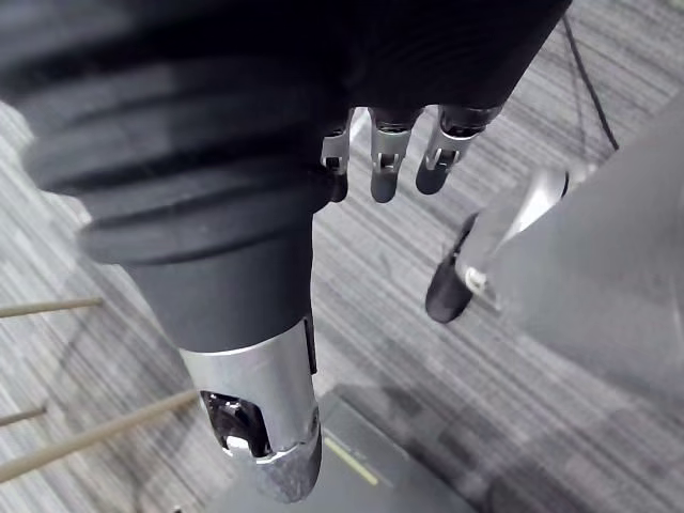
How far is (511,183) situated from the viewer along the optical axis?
1.723 ft

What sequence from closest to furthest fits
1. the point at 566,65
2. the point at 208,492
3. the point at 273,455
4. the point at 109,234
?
the point at 109,234, the point at 273,455, the point at 566,65, the point at 208,492

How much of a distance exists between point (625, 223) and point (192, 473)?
0.852 meters

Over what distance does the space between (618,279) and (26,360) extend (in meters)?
1.227

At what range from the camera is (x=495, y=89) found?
92mm

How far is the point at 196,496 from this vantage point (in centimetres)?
69.5

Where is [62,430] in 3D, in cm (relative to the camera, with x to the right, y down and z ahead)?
(-70.3, 41.9, 82.1)

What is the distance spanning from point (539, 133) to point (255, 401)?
614 mm

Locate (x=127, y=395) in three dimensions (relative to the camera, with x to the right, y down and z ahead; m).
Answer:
(-0.486, 0.301, 0.755)

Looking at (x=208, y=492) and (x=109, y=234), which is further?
(x=208, y=492)

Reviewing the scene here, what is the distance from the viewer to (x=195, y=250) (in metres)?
0.046

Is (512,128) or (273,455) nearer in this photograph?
(273,455)

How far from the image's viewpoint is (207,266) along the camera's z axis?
0.160 ft

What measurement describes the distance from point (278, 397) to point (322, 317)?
0.565m

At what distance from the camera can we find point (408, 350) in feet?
1.882

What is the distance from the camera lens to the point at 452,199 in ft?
1.817

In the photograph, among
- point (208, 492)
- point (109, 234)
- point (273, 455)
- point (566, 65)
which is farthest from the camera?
point (208, 492)

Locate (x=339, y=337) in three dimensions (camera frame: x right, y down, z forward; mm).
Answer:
(10, 131, 612)

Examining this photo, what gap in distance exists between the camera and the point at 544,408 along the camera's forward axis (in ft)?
1.679

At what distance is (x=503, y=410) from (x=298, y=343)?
588 millimetres

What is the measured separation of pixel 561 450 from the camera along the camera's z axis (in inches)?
19.89

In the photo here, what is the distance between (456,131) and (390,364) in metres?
0.503

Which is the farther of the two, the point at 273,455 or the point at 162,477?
the point at 162,477
